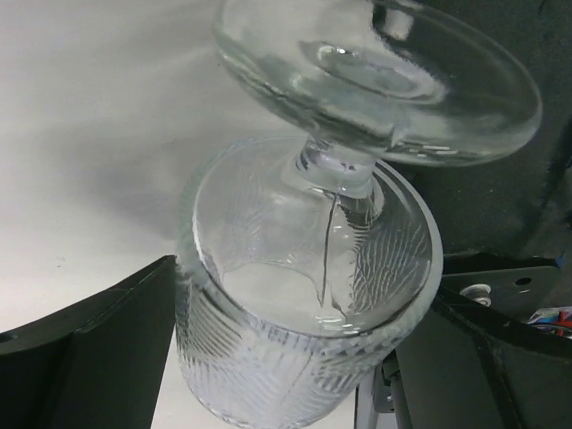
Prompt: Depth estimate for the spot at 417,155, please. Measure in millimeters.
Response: Around 108 mm.

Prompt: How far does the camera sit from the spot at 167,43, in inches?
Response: Around 3.8 in.

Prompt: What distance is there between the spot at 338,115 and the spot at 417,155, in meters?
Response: Around 0.028 m.

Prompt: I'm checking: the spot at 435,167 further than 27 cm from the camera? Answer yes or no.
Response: No.

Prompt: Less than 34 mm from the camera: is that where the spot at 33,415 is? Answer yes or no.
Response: No.

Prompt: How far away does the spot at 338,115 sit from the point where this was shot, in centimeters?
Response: Around 9.5 cm.

